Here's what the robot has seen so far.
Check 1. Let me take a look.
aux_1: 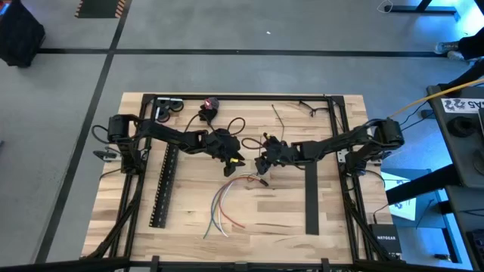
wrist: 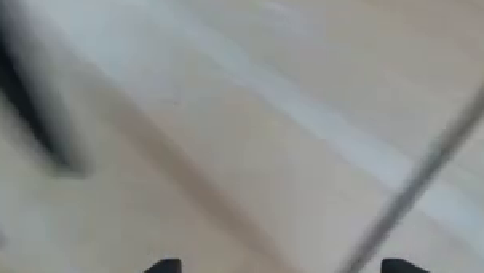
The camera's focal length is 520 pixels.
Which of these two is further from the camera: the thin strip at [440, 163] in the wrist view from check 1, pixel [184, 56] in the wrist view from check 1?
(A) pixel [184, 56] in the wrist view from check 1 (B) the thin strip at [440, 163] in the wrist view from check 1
(A)
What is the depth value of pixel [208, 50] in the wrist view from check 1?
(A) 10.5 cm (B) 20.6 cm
(B)
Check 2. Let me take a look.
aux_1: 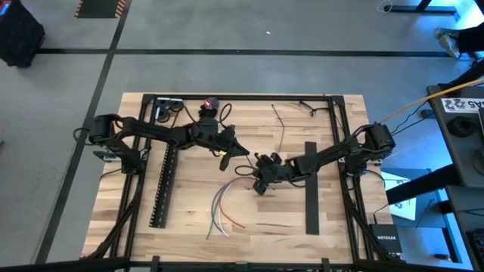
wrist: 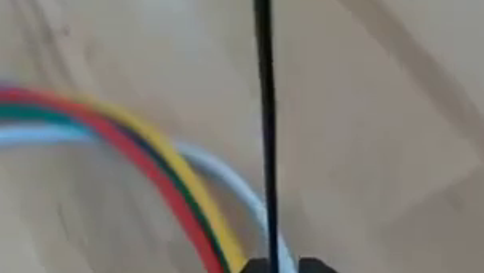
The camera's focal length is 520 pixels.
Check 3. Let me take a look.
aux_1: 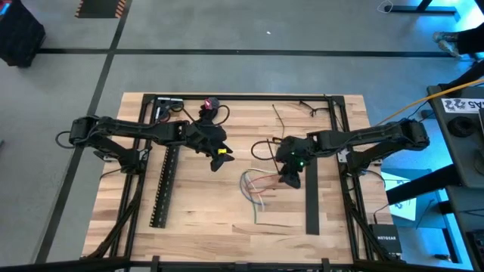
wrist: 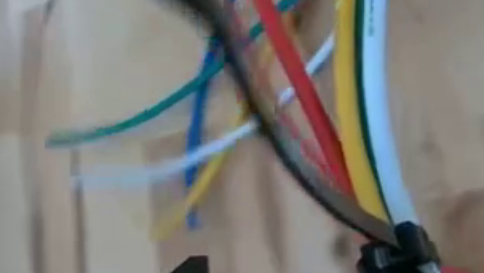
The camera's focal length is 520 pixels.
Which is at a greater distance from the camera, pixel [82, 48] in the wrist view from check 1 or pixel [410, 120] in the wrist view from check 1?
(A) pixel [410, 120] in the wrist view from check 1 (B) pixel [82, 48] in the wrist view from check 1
(B)
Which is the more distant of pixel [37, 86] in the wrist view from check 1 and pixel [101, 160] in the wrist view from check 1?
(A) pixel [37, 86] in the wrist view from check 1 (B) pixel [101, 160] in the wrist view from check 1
(B)
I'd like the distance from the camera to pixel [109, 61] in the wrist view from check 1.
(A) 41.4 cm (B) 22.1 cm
(B)
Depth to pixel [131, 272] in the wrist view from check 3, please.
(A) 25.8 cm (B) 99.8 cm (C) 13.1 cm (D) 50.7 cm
(A)
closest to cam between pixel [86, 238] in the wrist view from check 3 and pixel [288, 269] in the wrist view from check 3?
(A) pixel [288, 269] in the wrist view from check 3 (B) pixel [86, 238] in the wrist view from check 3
(A)
